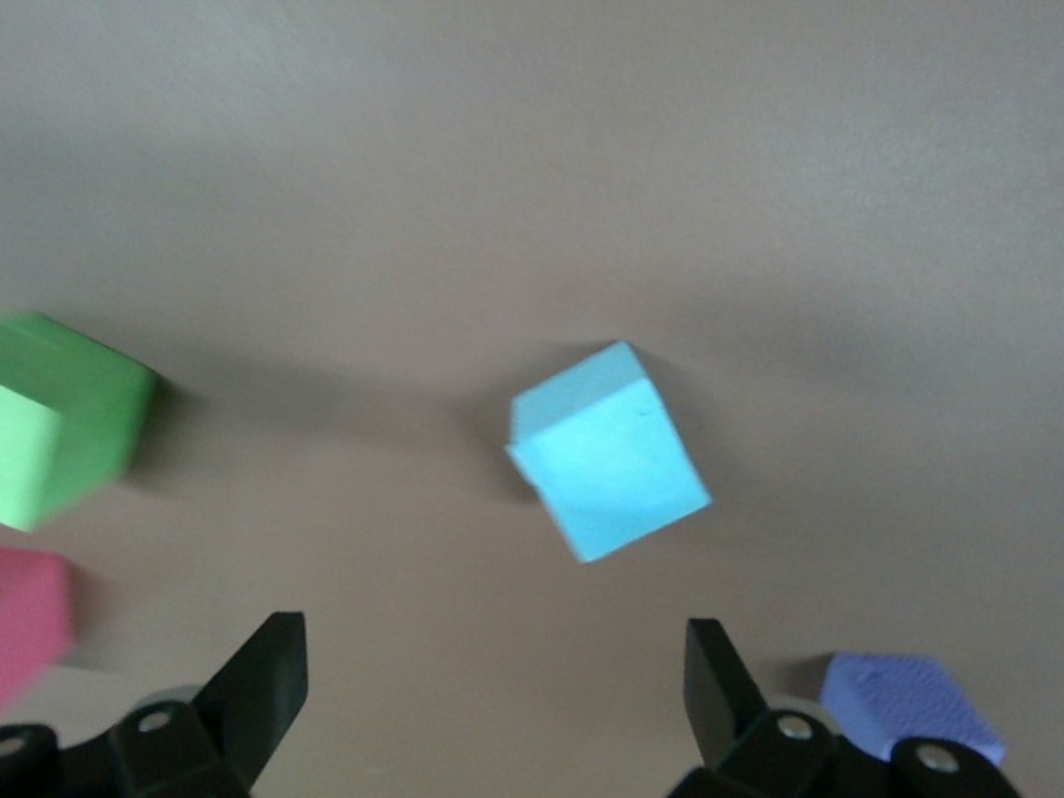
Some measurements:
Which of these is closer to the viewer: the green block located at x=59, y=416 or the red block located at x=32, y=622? the green block
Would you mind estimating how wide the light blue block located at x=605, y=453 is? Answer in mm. ~60 mm
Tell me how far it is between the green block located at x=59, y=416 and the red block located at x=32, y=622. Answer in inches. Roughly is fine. ~6 in
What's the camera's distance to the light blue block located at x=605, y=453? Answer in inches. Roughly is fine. ~10 in
